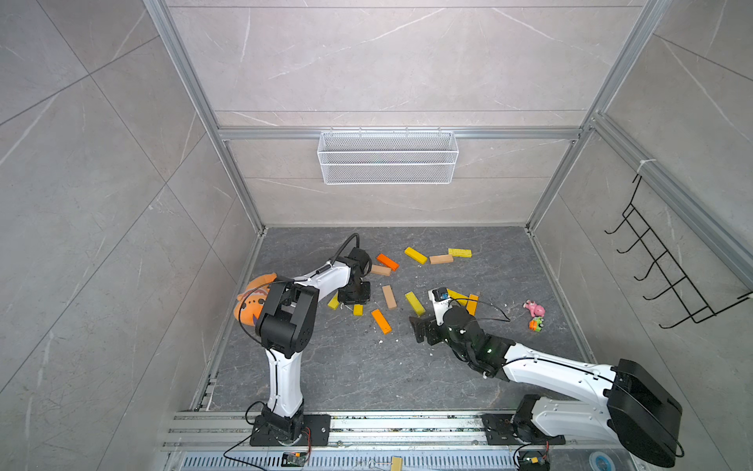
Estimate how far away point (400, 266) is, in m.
1.094
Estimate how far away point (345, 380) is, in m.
0.834
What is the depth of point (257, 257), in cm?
115.2
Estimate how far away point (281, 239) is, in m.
1.195
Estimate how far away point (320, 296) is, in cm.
60.8
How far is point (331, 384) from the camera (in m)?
0.828
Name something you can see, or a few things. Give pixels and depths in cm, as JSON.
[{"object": "orange block", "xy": [383, 324], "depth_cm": 93.7}, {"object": "tan block", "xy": [444, 258], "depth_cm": 112.0}]
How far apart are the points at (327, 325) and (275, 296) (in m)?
0.425
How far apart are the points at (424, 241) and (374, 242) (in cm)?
20.8
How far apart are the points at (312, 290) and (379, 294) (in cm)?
48.4
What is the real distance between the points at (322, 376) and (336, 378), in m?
0.040
